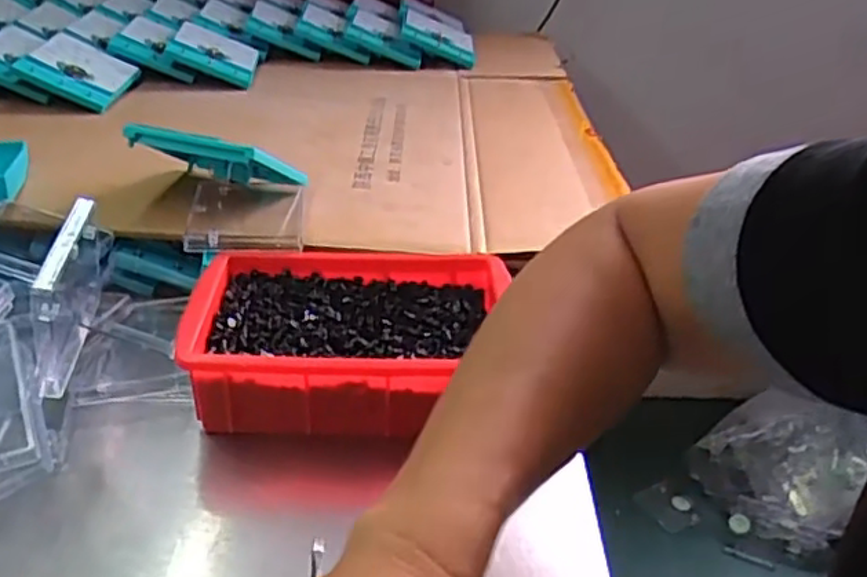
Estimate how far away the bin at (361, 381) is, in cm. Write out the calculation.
Opposite edges: (189, 297), (495, 303)
Actual size ≈ 20.0 cm
Size in the image = √((495 − 189)² + (303 − 297)²) = 306 px
Focal length ≈ 780 px
Depth = focal length × actual size ÷ size in the image = 780 × 20.0 ÷ 306 = 51.0 cm
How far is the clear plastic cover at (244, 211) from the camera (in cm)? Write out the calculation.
Opposite edges: (187, 216), (303, 221)
Actual size ≈ 8.9 cm
Size in the image = √((303 − 187)² + (221 − 216)²) = 116 px
Depth = focal length × actual size ÷ size in the image = 780 × 8.9 ÷ 116 = 59.8 cm
